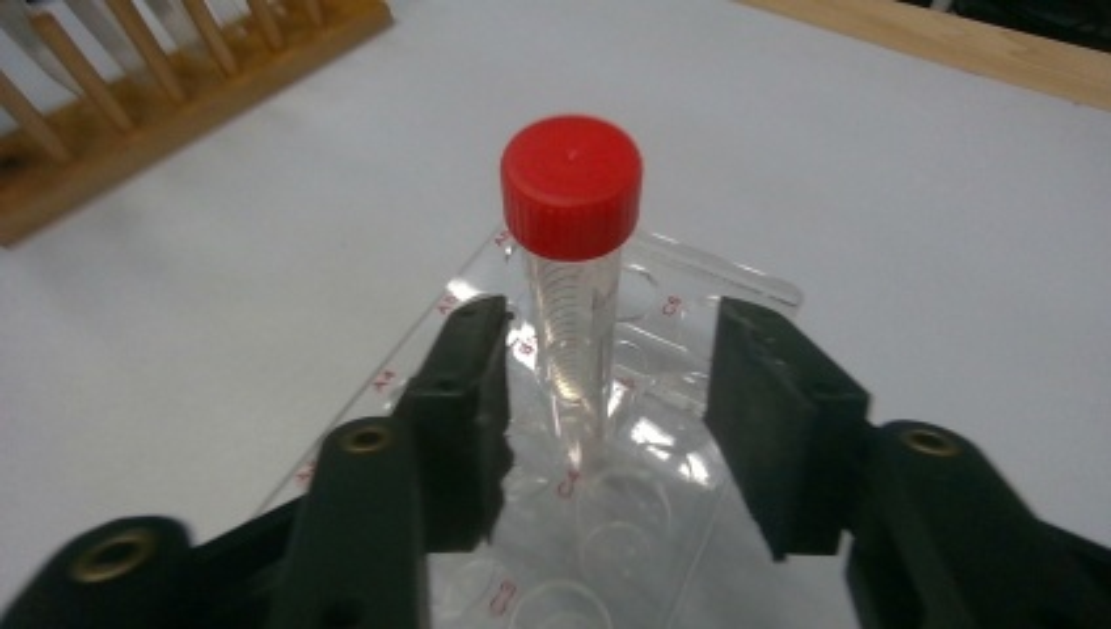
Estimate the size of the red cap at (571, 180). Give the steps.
Actual span: about 2.2 cm
Endpoints: (571, 116), (571, 260)
Span in pixels = 260 - 116 = 144 px
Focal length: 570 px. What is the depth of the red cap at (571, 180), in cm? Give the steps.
Distance from the camera = focal length * actual span / span in pixels = 570 * 2.2 / 144 = 8.7 cm
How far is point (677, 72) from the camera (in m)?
0.31
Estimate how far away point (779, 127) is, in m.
0.28
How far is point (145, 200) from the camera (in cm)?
27.6
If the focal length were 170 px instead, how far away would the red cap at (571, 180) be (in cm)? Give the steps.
Distance from the camera = focal length * actual span / span in pixels = 170 * 2.2 / 144 = 2.6 cm
